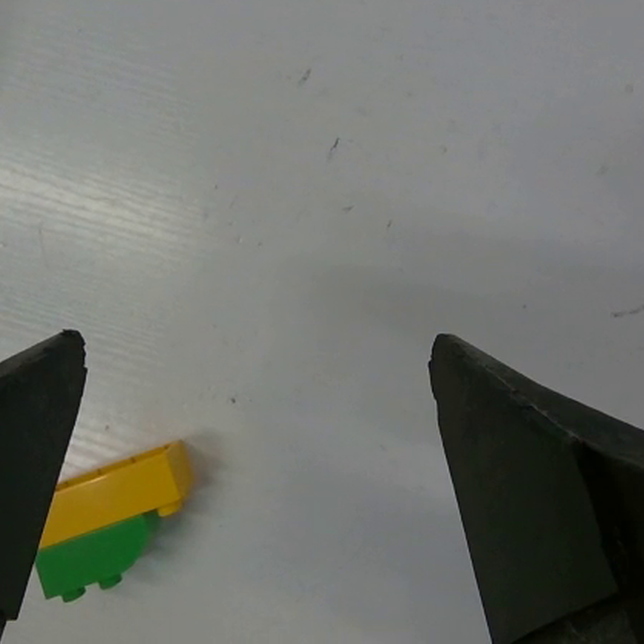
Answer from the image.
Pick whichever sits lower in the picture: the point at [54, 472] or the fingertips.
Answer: The point at [54, 472].
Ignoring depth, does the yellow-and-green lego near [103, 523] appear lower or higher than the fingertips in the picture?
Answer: Lower.
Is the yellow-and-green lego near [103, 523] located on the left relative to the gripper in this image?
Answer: Yes.
